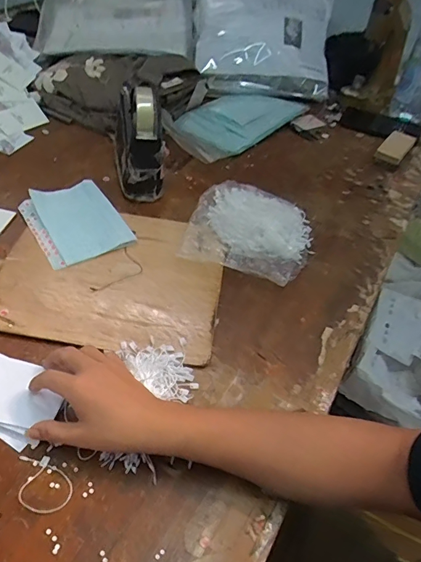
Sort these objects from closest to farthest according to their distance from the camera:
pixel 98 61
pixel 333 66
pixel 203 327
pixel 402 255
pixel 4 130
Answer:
1. pixel 203 327
2. pixel 4 130
3. pixel 98 61
4. pixel 333 66
5. pixel 402 255

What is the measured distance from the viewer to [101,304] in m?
0.517

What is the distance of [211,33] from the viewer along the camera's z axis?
0.936 meters

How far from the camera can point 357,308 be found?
57.4cm

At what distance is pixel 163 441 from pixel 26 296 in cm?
26.8

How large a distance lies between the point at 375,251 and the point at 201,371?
352 mm

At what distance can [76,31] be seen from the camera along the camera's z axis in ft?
3.116

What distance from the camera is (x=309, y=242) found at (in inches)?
25.05

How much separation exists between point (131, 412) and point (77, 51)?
0.846 m

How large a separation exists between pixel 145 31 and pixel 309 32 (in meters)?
0.363

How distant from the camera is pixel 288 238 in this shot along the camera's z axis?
0.634 m

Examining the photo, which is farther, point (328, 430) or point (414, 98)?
point (414, 98)

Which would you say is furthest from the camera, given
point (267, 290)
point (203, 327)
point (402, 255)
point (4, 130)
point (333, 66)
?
point (402, 255)

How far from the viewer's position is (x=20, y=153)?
0.734 meters

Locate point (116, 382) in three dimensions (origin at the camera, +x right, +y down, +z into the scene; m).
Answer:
(-0.086, 0.094, 0.378)

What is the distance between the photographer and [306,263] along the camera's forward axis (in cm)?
61.6

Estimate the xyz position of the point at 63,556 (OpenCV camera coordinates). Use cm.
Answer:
(-12.3, 23.0, 32.5)

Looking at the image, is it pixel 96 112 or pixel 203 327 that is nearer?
pixel 203 327

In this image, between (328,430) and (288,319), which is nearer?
(328,430)

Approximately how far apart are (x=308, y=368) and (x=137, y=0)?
96.0 cm

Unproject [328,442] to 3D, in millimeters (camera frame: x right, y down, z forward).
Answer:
(103, 140, 363)

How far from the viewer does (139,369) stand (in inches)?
17.44

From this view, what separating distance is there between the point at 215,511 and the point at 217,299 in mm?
253
